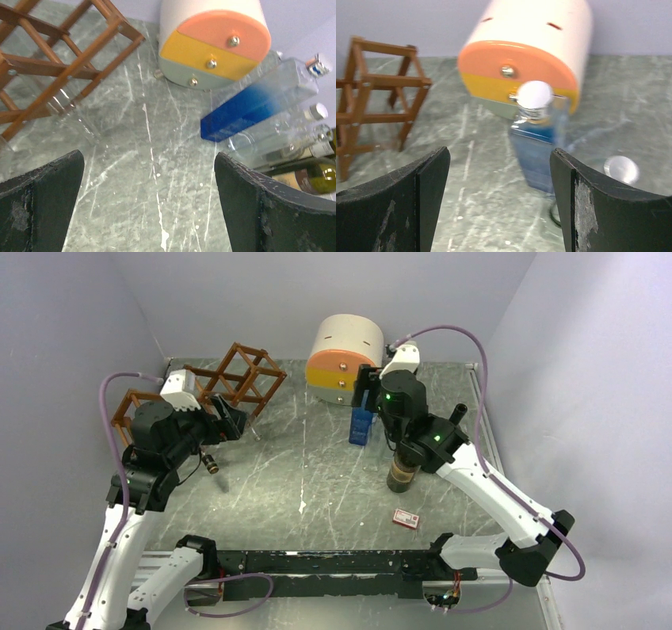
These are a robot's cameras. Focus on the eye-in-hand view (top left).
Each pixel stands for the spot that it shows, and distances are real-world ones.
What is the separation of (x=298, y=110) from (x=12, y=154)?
0.567 m

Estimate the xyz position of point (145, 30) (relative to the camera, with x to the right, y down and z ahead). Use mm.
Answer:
(-65, -275, 652)

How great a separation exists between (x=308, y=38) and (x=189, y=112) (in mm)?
606

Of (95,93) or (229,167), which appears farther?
(95,93)

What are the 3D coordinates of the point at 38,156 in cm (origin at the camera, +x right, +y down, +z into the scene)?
(-24.3, 5.7, 41.1)

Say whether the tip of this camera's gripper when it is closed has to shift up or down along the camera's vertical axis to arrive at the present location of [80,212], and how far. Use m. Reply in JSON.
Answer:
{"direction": "down", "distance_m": 0.142}

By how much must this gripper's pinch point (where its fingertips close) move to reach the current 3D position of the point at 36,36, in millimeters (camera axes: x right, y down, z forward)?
(-183, -153, 180)

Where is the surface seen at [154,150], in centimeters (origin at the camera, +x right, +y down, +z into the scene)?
(-3.3, 5.6, 52.2)

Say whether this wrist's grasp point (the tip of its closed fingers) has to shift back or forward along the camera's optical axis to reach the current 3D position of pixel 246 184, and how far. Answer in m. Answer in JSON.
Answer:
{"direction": "back", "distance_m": 0.051}

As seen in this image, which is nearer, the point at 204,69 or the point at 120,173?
the point at 120,173

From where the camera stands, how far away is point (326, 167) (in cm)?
44.9

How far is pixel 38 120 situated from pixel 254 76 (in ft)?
2.249

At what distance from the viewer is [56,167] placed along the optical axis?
10.4 centimetres

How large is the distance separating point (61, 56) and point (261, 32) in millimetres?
430

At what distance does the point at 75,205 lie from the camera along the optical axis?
16.11 inches

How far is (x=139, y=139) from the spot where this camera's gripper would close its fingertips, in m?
0.371

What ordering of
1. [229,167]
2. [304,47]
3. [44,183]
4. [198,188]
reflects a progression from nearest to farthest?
[44,183] → [229,167] → [198,188] → [304,47]

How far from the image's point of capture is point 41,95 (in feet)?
1.084

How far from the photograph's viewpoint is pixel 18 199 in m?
0.074

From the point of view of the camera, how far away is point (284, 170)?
51.1 centimetres

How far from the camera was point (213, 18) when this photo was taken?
16.42 inches

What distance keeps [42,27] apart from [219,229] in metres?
0.542

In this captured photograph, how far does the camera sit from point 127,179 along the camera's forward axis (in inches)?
18.46

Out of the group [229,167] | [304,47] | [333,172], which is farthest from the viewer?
[304,47]

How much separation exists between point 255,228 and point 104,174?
402 mm

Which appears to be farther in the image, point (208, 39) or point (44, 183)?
point (208, 39)

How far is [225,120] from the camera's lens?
1.705 ft
